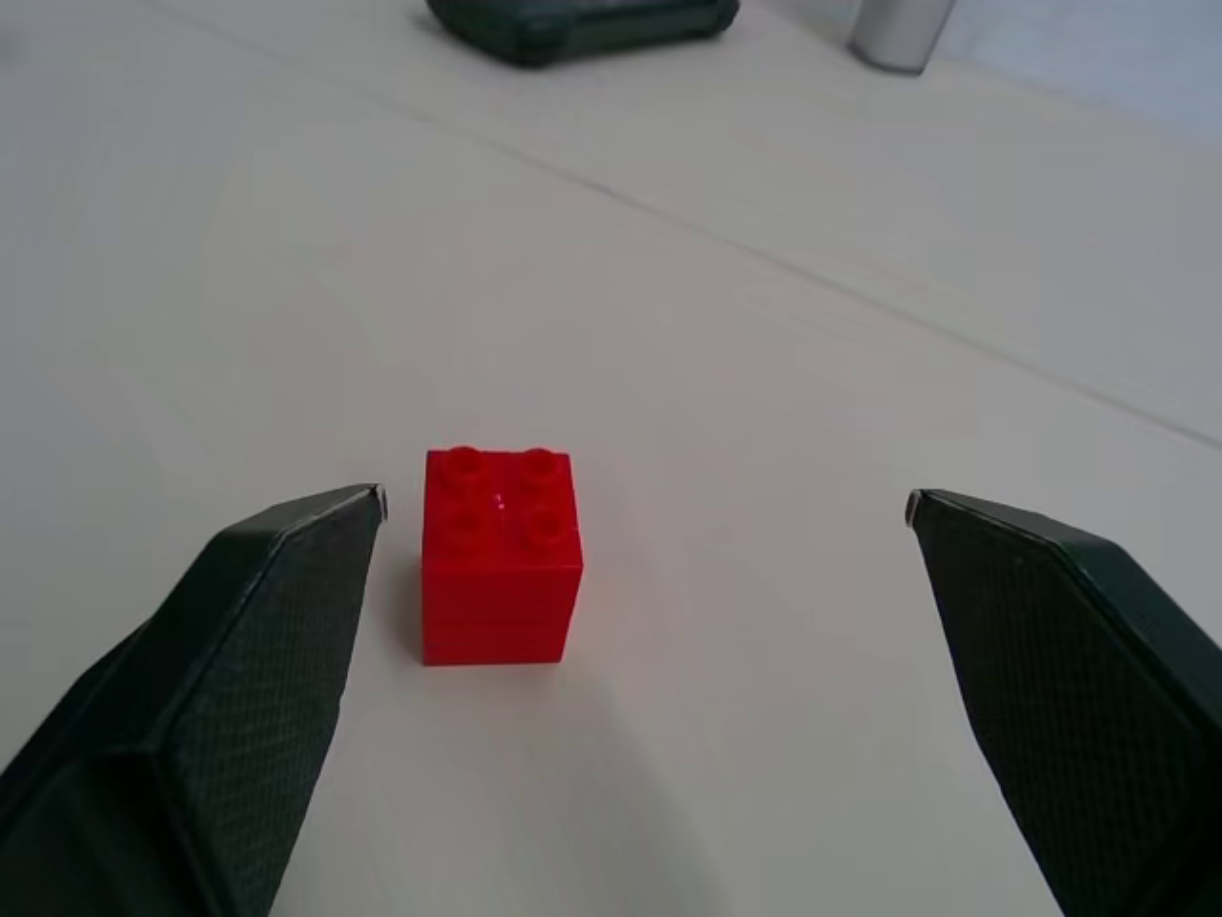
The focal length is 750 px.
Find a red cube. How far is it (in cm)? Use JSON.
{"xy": [501, 556], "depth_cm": 14.1}
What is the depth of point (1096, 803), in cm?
6.3
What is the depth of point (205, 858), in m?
0.06
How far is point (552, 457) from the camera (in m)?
0.16
